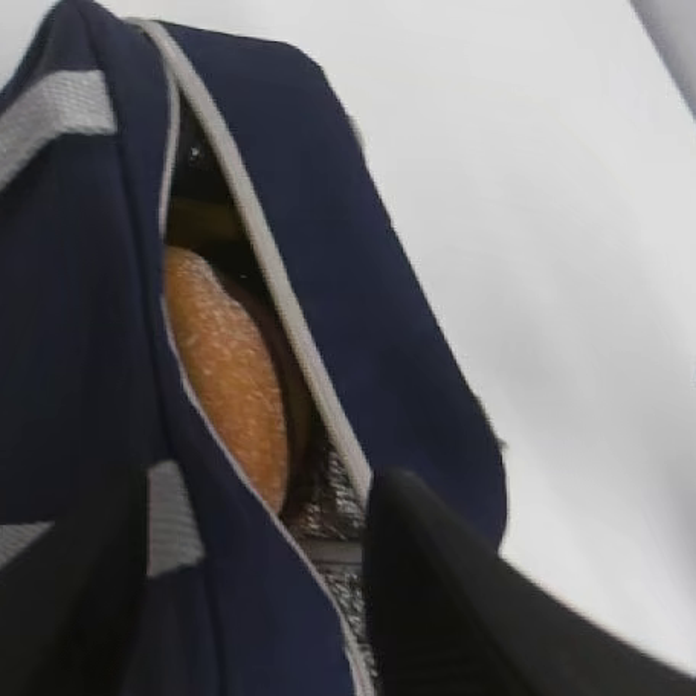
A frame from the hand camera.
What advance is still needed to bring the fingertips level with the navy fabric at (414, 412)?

110 mm.

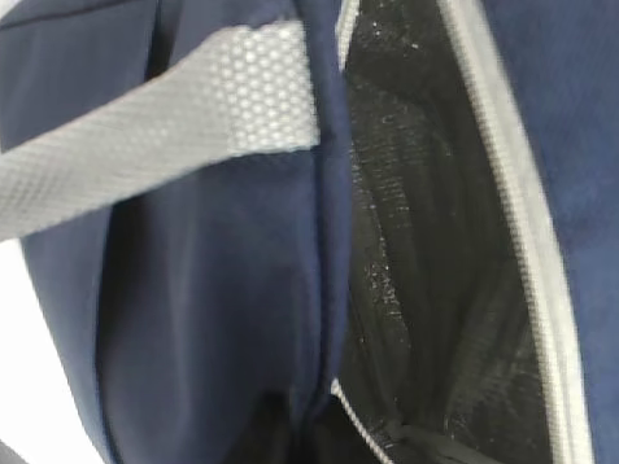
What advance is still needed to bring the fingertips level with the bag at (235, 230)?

10 mm.

